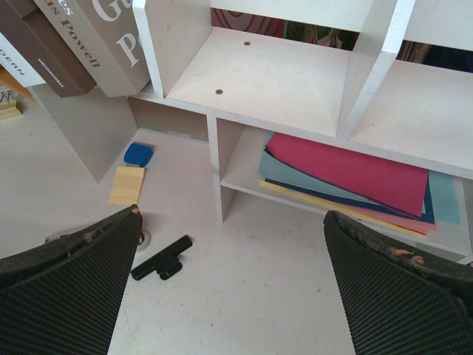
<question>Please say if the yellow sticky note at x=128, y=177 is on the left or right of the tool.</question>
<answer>left</answer>
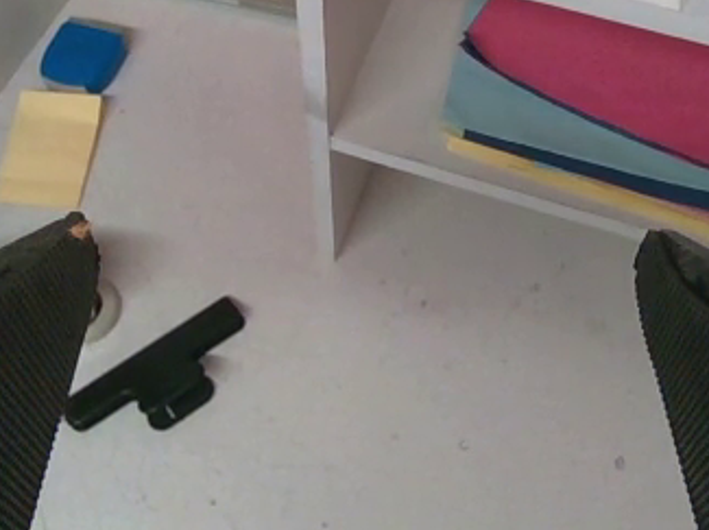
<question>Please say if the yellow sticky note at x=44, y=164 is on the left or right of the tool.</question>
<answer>left</answer>
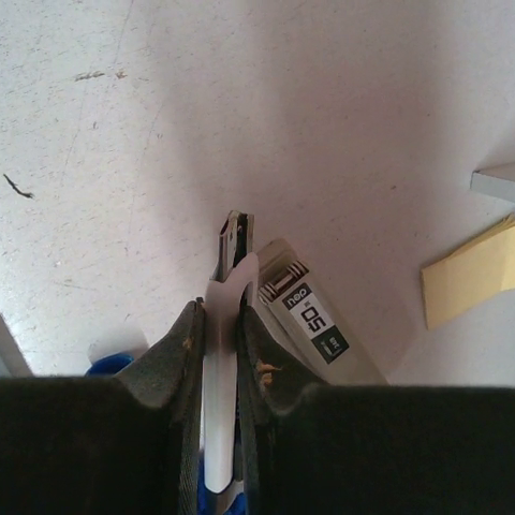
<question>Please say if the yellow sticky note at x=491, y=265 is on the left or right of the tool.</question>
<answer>right</answer>
